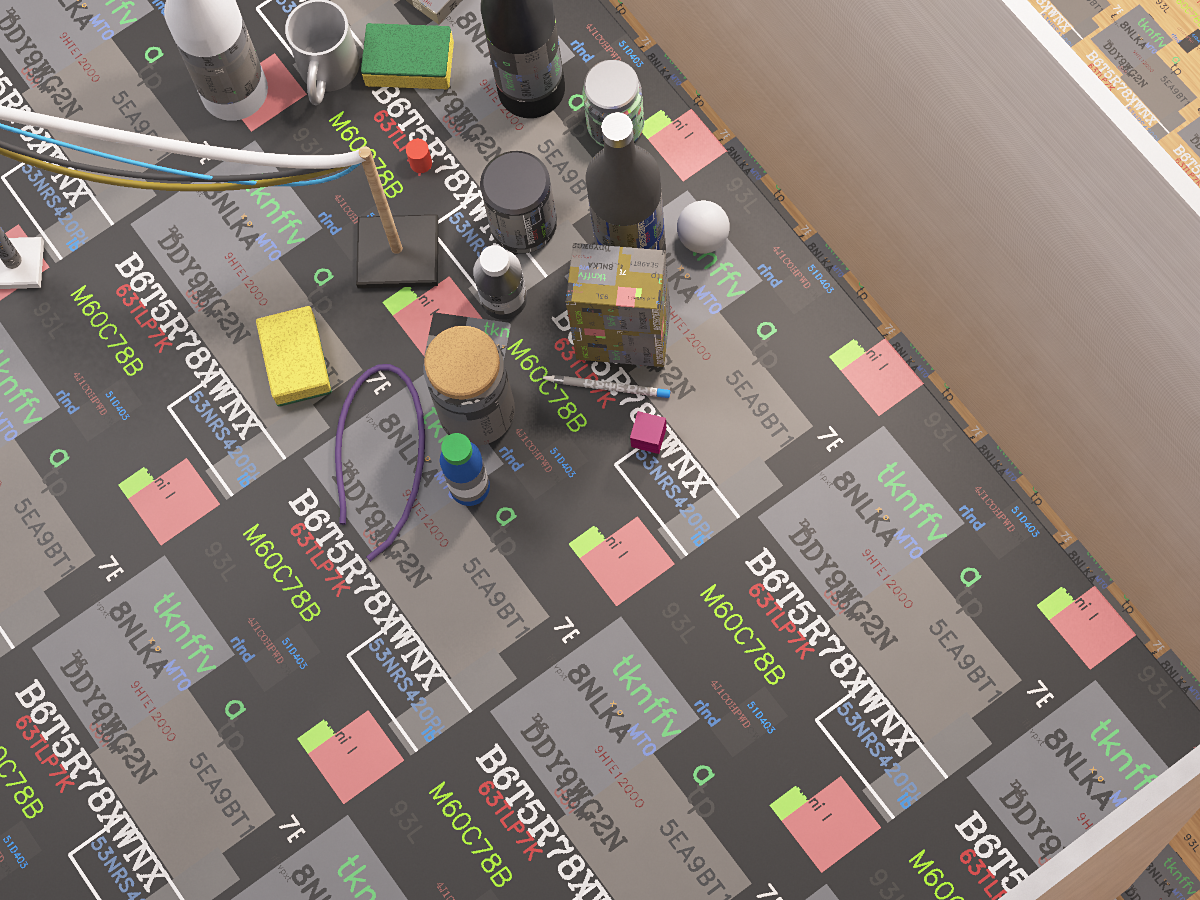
[INFO] the box located at (618, 304) depth value: 8.3 feet.
[INFO] deeper of the jar located at (612, 96) and pixel (1000, 446): Pixel (1000, 446).
[INFO] the cube located at (648, 432) camera depth: 8.6 feet.
[INFO] point-to-point distance the jar located at (612, 96)–the ball located at (703, 227): 0.6 feet.
[INFO] the ball located at (703, 227) camera depth: 8.7 feet.
[INFO] viewer distance to pixel (610, 105): 8.7 feet.
[INFO] pixel (616, 321) depth from viewpoint: 8.4 feet.
